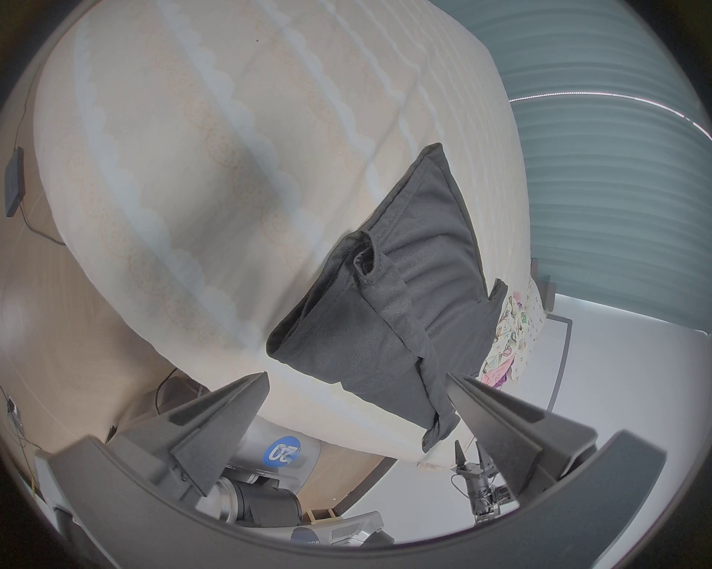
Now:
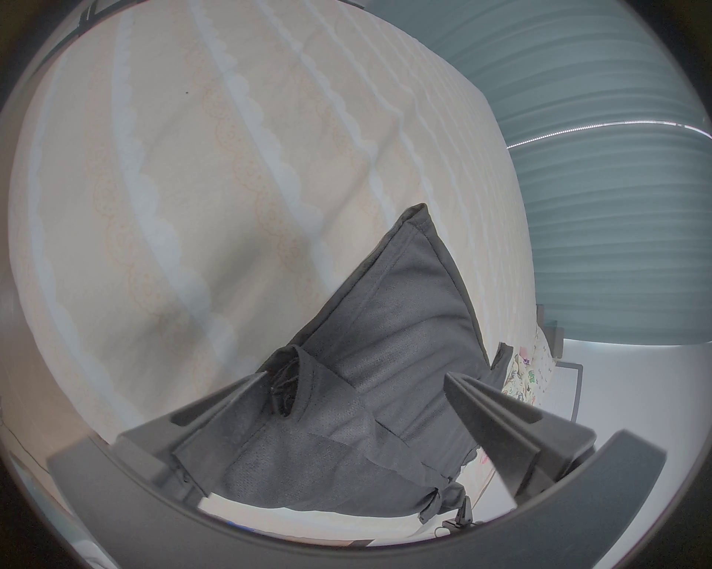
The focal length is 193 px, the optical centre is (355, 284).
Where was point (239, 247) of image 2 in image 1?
[319, 160]
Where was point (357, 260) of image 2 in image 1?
[394, 180]
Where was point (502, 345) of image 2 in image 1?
[498, 280]
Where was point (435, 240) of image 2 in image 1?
[447, 173]
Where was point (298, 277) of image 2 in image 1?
[358, 187]
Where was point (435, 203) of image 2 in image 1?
[446, 145]
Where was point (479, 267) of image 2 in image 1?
[480, 204]
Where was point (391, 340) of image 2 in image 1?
[418, 245]
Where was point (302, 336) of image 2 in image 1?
[362, 231]
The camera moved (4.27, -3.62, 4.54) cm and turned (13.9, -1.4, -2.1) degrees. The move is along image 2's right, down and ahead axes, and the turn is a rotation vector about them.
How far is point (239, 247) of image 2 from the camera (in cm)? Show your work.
Match in image 1: (319, 160)
Lens distortion: too large to triangulate
Depth: about 9.3 cm
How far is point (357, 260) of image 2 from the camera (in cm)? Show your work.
Match in image 1: (394, 180)
Lens distortion: too large to triangulate
Depth: about 13.9 cm
